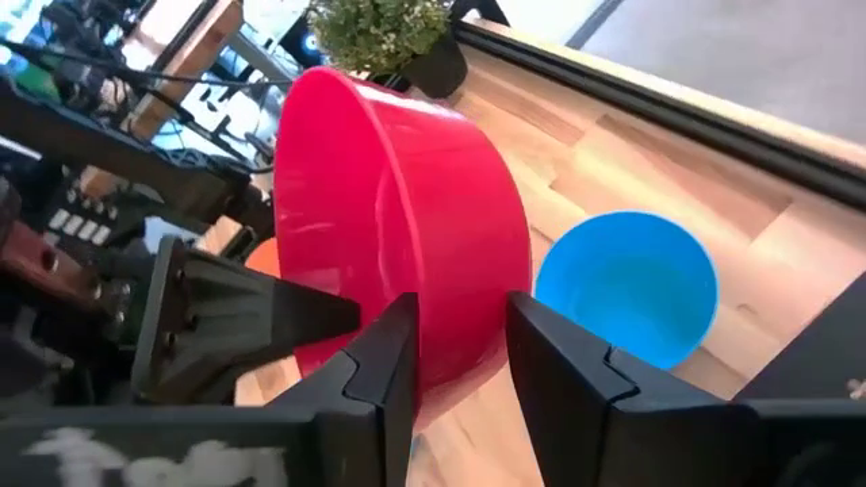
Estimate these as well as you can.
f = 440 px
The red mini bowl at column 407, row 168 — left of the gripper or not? Yes
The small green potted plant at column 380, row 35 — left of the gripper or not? Yes
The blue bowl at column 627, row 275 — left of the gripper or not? No
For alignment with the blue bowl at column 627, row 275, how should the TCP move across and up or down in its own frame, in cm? The gripper should go 14.2 cm to the right and 8.8 cm down.
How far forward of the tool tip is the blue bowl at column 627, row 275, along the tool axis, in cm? About 21.6 cm.
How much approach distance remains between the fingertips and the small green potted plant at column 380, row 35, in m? Estimated 0.372 m.
